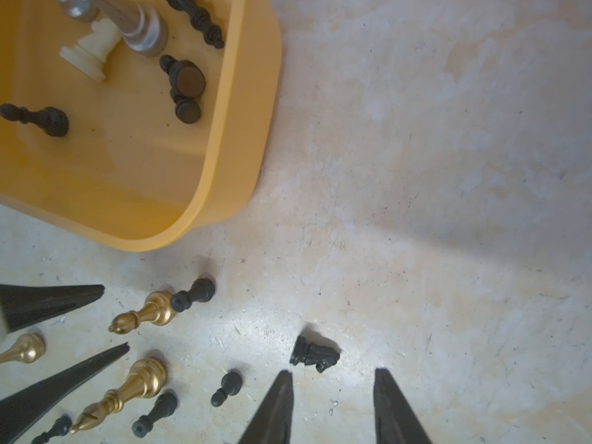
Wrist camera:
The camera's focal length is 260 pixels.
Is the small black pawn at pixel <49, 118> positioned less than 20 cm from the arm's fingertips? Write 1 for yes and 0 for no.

0

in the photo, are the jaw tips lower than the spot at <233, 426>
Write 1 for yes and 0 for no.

0

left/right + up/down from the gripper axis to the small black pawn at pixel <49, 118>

left by 21.9 cm, up by 6.7 cm

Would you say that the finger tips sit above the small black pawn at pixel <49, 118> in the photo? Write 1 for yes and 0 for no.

0

